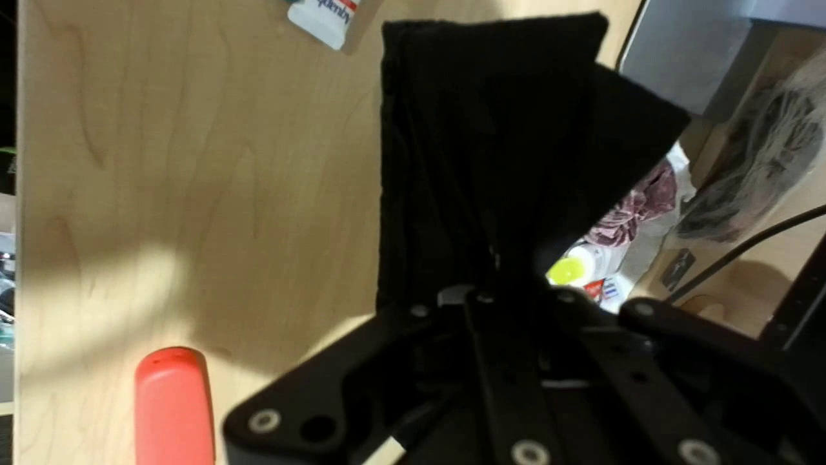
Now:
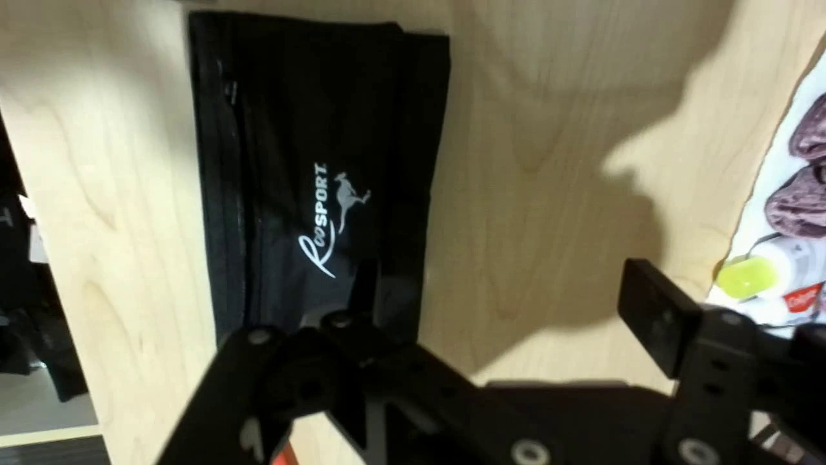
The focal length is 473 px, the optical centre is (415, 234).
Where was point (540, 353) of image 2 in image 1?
hidden
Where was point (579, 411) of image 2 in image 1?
on the gripper
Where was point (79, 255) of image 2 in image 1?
[54, 188]
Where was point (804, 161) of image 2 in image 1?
hidden
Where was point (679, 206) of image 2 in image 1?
hidden
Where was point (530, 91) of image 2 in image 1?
hidden
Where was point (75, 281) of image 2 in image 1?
[42, 215]
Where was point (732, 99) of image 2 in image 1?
hidden
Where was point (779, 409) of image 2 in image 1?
on the gripper
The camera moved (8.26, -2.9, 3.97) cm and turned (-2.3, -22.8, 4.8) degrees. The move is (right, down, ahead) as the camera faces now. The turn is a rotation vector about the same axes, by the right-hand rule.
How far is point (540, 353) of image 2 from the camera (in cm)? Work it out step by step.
Same point in image 1: hidden, so can't triangulate
Depth by eye ~ 30.9 cm
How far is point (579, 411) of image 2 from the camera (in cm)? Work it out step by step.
Same point in image 1: it moves with the camera, so can't triangulate
Depth by eye ~ 8.9 cm
